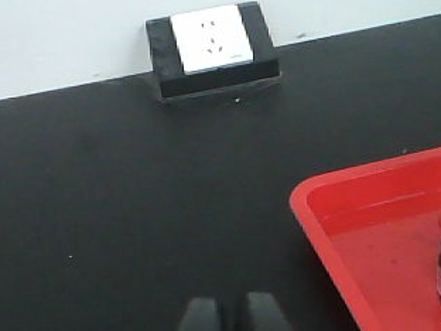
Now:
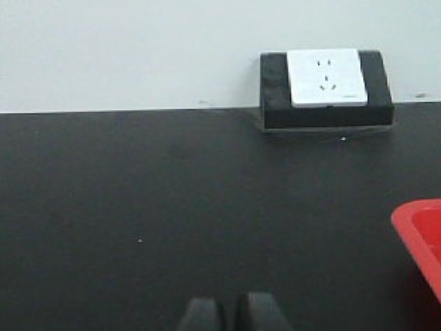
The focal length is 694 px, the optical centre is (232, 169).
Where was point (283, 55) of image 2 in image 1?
[167, 20]
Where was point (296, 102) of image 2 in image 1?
[187, 70]
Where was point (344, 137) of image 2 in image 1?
[237, 98]
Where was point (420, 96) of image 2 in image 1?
[301, 36]
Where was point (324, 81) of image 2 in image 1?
[211, 44]
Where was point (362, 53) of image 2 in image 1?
[242, 7]
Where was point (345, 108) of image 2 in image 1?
[234, 68]
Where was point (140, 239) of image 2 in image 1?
[68, 253]
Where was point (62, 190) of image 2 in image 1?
out of view
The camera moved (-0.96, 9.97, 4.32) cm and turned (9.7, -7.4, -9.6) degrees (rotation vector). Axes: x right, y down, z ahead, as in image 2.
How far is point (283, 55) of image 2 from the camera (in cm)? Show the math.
Same point in image 1: (167, 20)
Lens distortion: small
Without the rotation = (167, 20) rotated by (-9.7, 7.4, 9.6) degrees = (272, 138)
Parallax in y = 138 - 55 = 83 px
Pixels from centre = 138 - 169 = -31 px
Depth = (focal length · move down - pixels from centre · move ahead) / parallax = (694 · 9.97 - (-31) · 4.32) / 83 = (6919.18 - (-133.92)) / 83 = 7053.1 / 83 = 85.0 cm
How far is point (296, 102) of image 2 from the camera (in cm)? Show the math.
Same point in image 1: (187, 70)
Lens distortion: small
Without the rotation = (187, 70) rotated by (-9.7, 7.4, 9.6) degrees = (284, 189)
Parallax in y = 189 - 102 = 87 px
Pixels from centre = 189 - 169 = 20 px
Depth = (focal length · move down - pixels from centre · move ahead) / parallax = (694 · 9.97 - 20 · 4.32) / 87 = (6919.18 - 86.4) / 87 = 6832.78 / 87 = 78.5 cm
